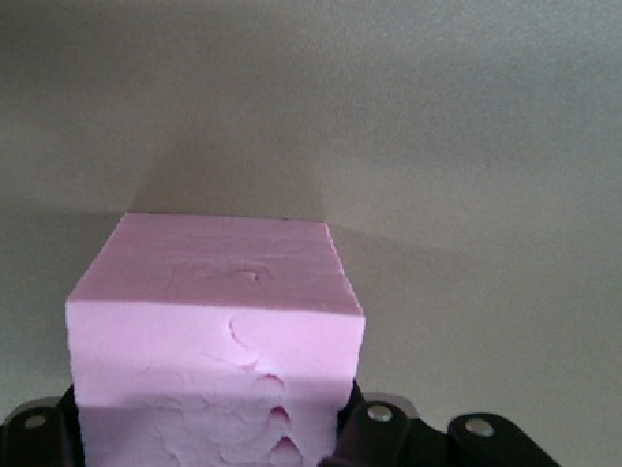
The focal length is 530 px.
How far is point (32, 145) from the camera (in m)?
0.160
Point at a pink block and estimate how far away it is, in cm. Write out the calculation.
Location: (216, 328)
Edges: (71, 355), (358, 355)
Size in pixels = 358 - 71 = 287 px
Physical size: about 6.0 cm
Depth = focal length * physical size / size in pixels = 530 * 6.0 / 287 = 11.1 cm
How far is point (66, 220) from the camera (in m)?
0.167
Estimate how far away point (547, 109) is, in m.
0.155
